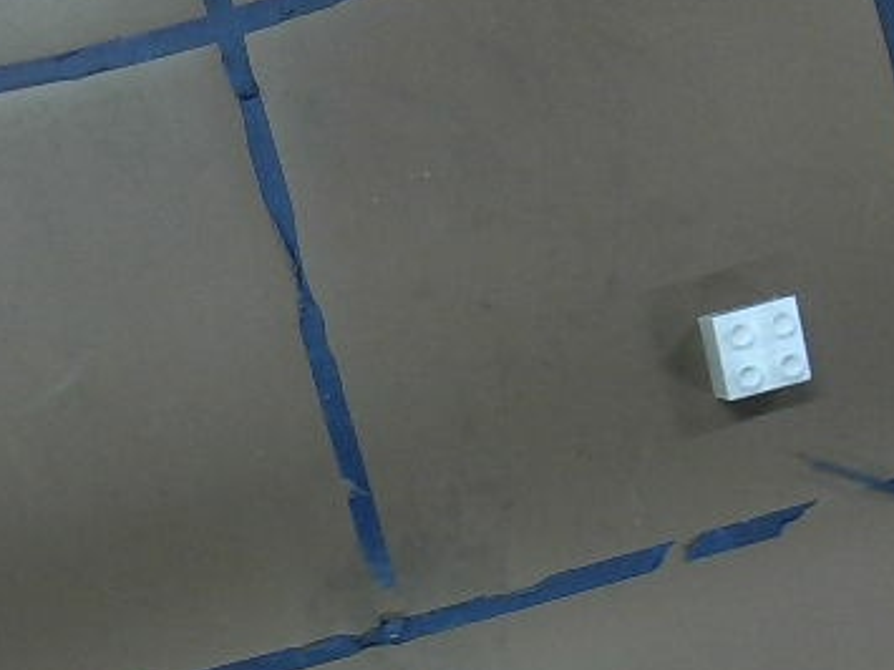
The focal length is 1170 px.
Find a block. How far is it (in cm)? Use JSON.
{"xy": [756, 353], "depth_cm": 43.4}
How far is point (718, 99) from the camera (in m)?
0.440
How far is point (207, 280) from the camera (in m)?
0.444
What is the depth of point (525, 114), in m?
0.439
